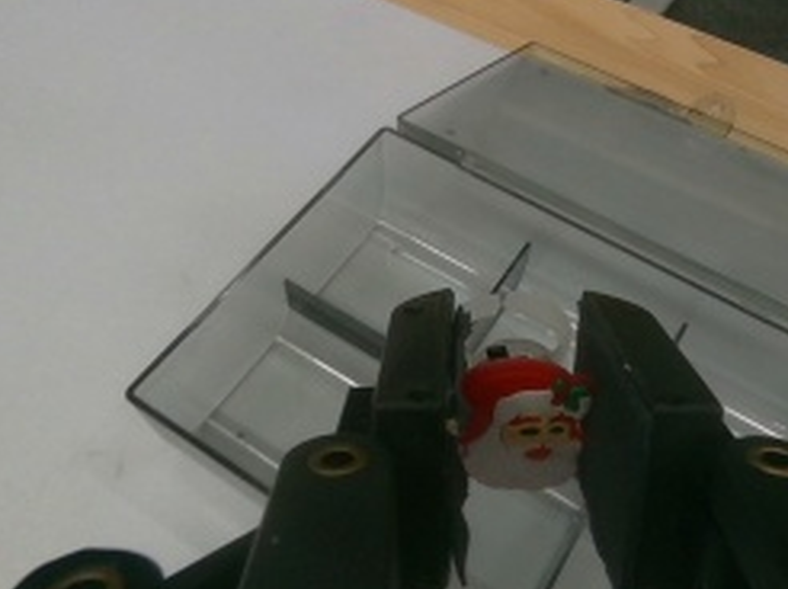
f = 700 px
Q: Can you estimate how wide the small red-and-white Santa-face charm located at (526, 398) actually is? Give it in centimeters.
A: 1.5 centimeters.
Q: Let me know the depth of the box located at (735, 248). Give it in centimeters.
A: 27.7 centimeters.
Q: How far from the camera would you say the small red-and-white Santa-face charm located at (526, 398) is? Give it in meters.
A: 0.088 meters.
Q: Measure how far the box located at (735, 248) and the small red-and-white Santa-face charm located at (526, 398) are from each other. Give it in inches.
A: 8.7 inches.
